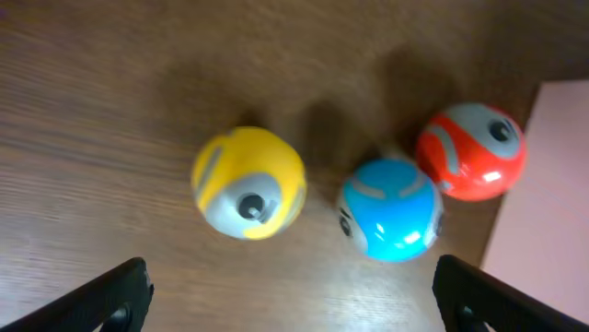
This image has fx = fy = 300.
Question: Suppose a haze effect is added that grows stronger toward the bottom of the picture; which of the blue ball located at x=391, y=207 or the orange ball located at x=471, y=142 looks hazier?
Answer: the blue ball

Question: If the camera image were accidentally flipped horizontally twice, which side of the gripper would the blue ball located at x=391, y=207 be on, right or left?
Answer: right

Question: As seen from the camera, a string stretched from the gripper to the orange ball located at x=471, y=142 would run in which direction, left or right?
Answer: right

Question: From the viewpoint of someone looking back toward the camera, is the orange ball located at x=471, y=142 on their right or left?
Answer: left

